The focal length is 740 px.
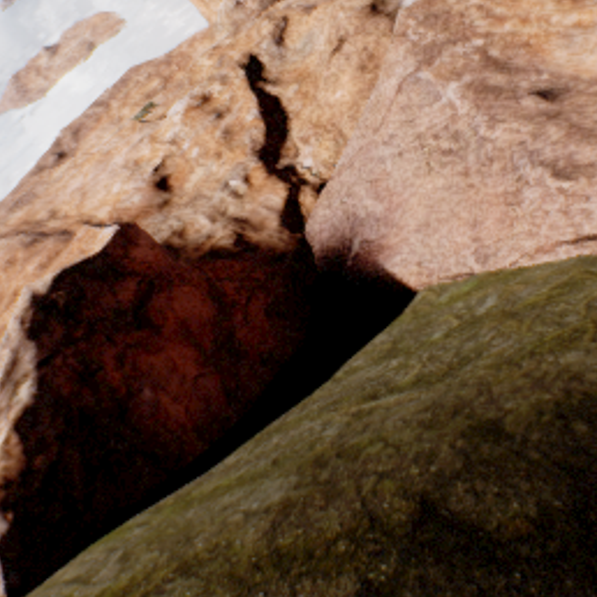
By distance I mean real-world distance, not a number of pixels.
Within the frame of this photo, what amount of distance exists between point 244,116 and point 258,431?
1092 inches

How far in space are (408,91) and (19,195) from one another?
38168 mm

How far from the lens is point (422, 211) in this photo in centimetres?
2892

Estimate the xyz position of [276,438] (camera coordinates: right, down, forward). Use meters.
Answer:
(-0.44, 3.05, 18.08)

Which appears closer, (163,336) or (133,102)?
(163,336)

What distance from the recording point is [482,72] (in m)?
28.8

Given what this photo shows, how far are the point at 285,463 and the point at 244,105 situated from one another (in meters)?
33.2

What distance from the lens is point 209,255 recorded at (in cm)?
3345

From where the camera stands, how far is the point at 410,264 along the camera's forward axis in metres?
28.1

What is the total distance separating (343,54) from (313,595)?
35730mm

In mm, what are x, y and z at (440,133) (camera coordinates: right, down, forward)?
(5802, -6786, 29000)

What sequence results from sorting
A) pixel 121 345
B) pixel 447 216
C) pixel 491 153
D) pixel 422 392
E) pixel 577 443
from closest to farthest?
pixel 577 443 → pixel 422 392 → pixel 121 345 → pixel 491 153 → pixel 447 216

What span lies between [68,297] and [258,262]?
31.7 feet

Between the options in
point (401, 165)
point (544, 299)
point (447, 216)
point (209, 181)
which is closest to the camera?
point (544, 299)

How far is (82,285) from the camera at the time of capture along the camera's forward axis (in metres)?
23.6

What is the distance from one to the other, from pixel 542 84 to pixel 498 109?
2118 millimetres

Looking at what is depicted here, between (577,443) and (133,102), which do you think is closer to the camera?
(577,443)

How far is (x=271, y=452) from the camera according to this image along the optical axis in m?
16.7

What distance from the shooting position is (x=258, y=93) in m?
45.2

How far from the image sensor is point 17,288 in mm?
37701

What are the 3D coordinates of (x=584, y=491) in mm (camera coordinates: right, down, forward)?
(4250, 2750, 11332)

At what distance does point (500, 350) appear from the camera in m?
17.5

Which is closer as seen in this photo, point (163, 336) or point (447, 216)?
point (163, 336)
